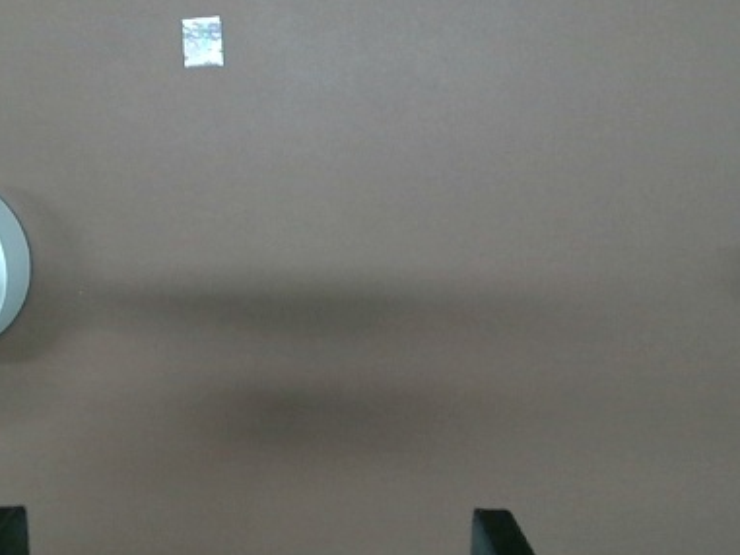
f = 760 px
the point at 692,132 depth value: 47 centimeters.
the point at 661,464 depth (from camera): 51 centimeters.
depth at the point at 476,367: 49 centimeters.
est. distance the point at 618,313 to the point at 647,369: 4 centimeters.
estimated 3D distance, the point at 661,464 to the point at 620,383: 6 centimeters.
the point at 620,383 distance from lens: 50 centimeters.
